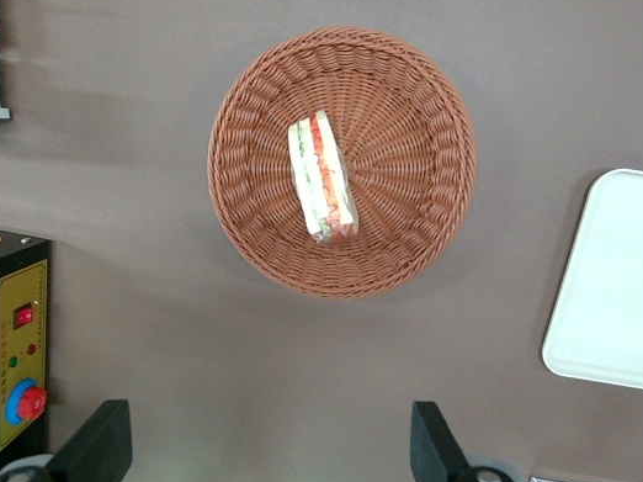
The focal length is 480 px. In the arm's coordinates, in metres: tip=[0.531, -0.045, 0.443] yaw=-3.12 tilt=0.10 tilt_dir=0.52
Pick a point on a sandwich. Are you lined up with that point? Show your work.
Sandwich: at (322, 178)
Where the gripper would land: (324, 239)
Gap right in the picture ≈ -0.004 m
Gap up in the picture ≈ 0.059 m
Picture right, in the arm's axes = (cos(yaw), sin(yaw)) = (cos(-3.12), sin(-3.12)) = (-1.000, -0.022)
Picture up, in the arm's axes = (-sin(yaw), cos(yaw)) = (0.022, -1.000)
Move = gap right × picture right + gap up × picture up = -0.004 × (-1.000, -0.022) + 0.059 × (0.022, -1.000) = (0.005, -0.059) m
New position = tip + move = (0.531, -0.045) + (0.005, -0.059) = (0.536, -0.104) m
Length of the move = √(0.005² + (-0.059)²) = 0.059 m
Lined up (within 0.02 m)? 0.059 ≥ 0.02, so no
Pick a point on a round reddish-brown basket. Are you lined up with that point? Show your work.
Round reddish-brown basket: at (246, 138)
Where the gripper would land: (324, 239)
Gap right in the picture ≈ -0.096 m
Gap up in the picture ≈ 0.101 m
Picture right, in the arm's axes = (cos(yaw), sin(yaw)) = (cos(-3.12), sin(-3.12)) = (-1.000, -0.022)
Picture up, in the arm's axes = (-sin(yaw), cos(yaw)) = (0.022, -1.000)
Move = gap right × picture right + gap up × picture up = -0.096 × (-1.000, -0.022) + 0.101 × (0.022, -1.000) = (0.098, -0.099) m
New position = tip + move = (0.531, -0.045) + (0.098, -0.099) = (0.629, -0.144) m
Length of the move = √(0.098² + (-0.099)²) = 0.139 m
Lined up (within 0.02 m)? 0.139 ≥ 0.02, so no
